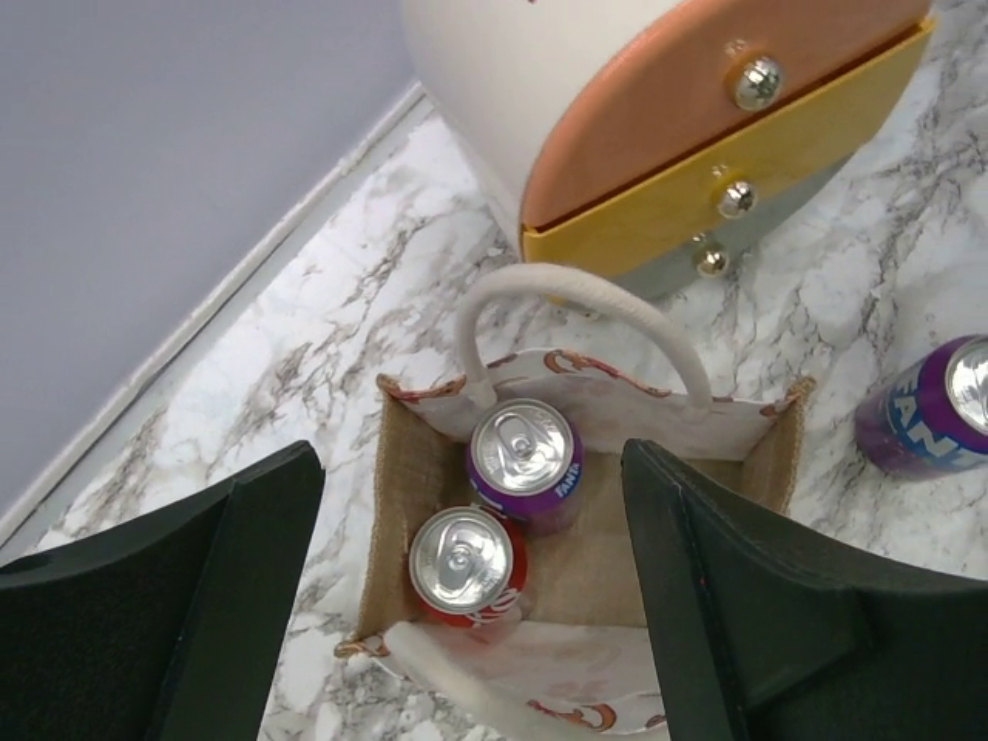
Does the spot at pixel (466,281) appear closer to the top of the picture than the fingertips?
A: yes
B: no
A
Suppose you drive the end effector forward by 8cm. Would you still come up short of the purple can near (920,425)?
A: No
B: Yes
B
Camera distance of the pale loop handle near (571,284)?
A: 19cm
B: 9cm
A
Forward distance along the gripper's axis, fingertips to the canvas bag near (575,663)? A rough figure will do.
1cm
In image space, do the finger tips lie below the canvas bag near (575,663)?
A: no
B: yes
A
